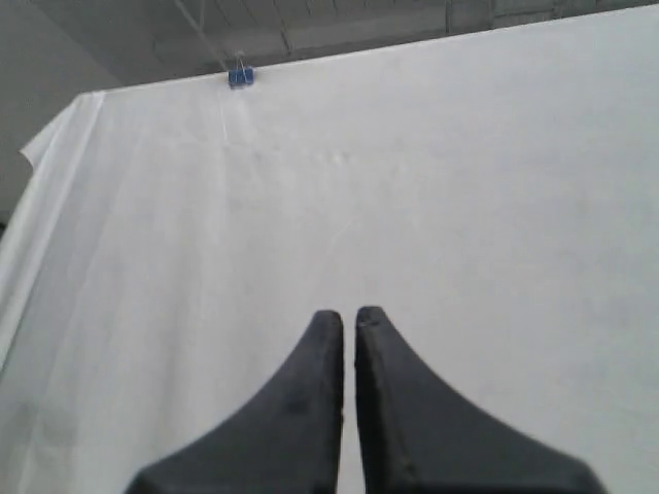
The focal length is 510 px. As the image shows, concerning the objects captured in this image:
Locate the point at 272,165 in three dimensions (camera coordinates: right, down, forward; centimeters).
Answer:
(-11.3, -12.5, 101.5)

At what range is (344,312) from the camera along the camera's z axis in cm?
83.9

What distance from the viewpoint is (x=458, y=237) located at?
84.0cm

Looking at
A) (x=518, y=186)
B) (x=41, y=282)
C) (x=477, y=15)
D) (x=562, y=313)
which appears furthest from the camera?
(x=477, y=15)

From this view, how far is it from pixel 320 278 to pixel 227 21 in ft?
7.550

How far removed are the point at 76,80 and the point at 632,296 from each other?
3.188 meters

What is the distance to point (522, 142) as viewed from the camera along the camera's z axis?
896mm

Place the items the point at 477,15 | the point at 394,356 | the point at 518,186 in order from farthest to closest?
the point at 477,15, the point at 518,186, the point at 394,356

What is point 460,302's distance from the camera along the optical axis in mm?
790

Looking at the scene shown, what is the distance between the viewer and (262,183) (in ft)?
3.283

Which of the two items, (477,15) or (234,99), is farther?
(477,15)

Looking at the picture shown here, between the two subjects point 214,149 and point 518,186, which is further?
point 214,149

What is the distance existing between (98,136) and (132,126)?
8.5 centimetres

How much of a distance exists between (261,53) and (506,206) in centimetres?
239.5

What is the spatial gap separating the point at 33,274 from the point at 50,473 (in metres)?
0.374

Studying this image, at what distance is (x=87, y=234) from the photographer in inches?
40.35

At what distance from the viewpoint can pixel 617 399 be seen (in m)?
0.682

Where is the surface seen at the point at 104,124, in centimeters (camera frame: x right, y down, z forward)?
(-51.4, -23.8, 117.4)

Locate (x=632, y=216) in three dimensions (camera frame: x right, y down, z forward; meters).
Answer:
(0.464, -0.017, 0.782)

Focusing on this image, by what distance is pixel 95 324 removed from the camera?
0.921 m

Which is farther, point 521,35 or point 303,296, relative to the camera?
point 521,35

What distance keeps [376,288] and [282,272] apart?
17.2 cm

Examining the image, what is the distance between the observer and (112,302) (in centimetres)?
93.7
